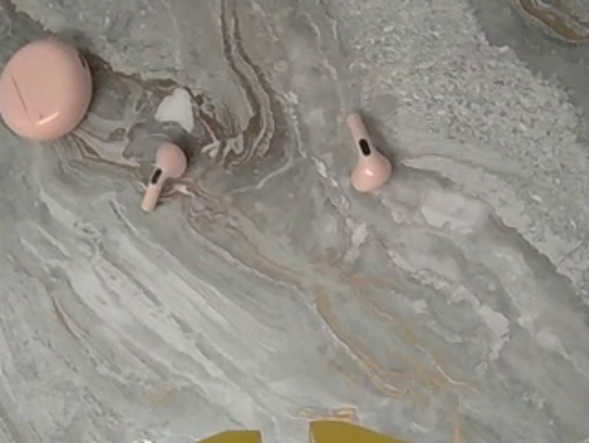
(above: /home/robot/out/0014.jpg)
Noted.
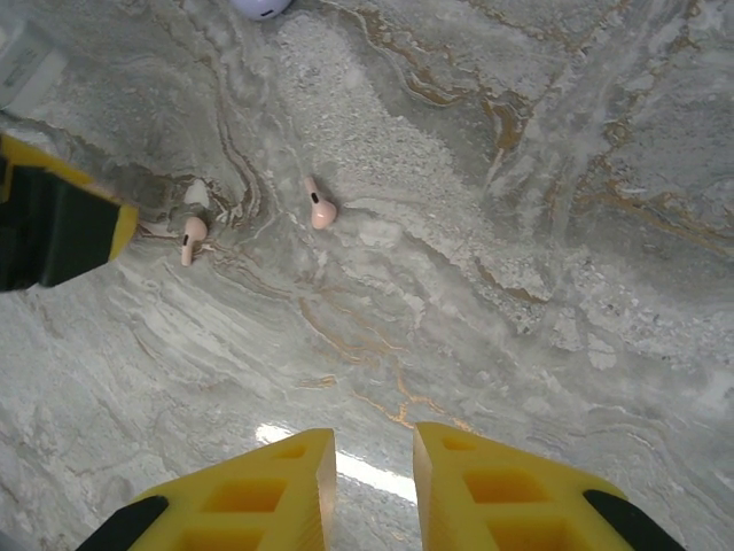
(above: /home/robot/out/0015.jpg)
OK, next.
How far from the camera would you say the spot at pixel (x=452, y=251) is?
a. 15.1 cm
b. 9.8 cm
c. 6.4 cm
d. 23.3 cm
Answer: d
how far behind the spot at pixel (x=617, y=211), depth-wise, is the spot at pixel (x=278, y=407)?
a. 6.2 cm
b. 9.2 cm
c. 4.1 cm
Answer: a
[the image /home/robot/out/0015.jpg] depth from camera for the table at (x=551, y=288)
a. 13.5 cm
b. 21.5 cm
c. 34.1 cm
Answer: b
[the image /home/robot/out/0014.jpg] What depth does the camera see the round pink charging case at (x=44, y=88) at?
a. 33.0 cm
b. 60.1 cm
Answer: a
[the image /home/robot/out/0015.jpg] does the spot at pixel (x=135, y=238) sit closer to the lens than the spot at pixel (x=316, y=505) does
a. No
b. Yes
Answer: a
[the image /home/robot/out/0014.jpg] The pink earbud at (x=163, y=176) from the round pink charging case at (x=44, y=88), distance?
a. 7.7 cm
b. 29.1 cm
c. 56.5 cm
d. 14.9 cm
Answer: a
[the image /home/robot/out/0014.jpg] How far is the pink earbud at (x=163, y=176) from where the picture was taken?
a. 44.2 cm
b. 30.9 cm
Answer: b
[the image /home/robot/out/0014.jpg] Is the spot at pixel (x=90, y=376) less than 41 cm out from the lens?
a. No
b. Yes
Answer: b
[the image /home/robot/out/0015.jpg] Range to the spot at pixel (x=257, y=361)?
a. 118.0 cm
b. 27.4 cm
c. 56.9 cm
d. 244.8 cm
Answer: b
